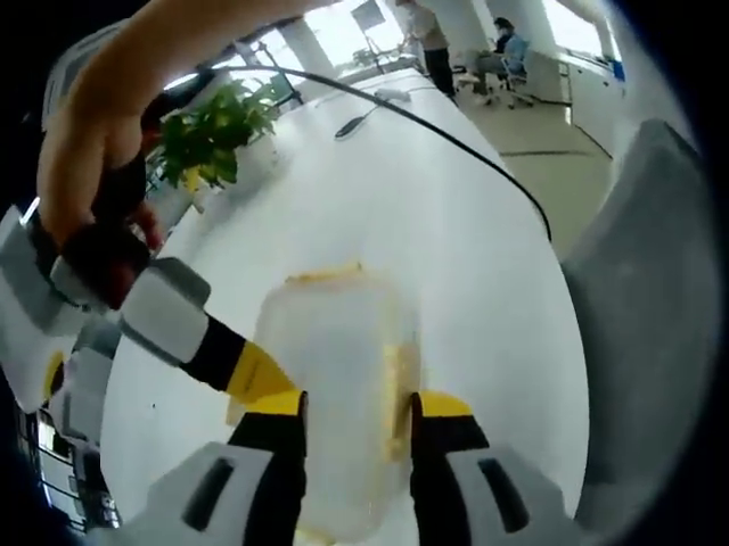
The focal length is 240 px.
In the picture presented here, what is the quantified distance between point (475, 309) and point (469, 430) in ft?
0.447

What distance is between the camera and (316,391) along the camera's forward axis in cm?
20.1

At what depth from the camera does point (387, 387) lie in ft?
0.593

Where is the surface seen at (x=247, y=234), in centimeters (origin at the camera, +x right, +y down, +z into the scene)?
(-21.8, -9.3, 42.5)

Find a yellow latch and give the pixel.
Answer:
(399,381)

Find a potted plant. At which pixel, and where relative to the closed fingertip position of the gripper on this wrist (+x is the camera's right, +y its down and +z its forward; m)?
(211, 131), offset (-0.332, -0.392, 0.258)

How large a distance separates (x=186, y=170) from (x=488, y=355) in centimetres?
64.3

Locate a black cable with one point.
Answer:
(464, 147)

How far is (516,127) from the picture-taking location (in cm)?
158.2

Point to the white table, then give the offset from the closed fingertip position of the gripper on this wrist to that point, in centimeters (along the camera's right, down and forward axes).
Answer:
(456,262), offset (9.6, -7.0, 9.6)

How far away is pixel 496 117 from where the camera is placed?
179.2 centimetres

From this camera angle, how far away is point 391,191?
12.64 inches

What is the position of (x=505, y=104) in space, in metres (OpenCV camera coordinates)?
(1.795, -2.209, 1.920)

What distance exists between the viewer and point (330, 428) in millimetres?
177

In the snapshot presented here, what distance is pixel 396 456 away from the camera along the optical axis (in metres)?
0.146

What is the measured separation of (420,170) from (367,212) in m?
0.112

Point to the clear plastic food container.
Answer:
(330, 398)

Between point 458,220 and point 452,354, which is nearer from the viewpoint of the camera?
point 452,354

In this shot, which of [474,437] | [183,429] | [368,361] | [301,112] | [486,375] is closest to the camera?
[474,437]

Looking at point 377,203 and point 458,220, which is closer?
point 458,220

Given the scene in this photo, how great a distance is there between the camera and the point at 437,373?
17.2cm

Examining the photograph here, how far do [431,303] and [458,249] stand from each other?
0.065 metres
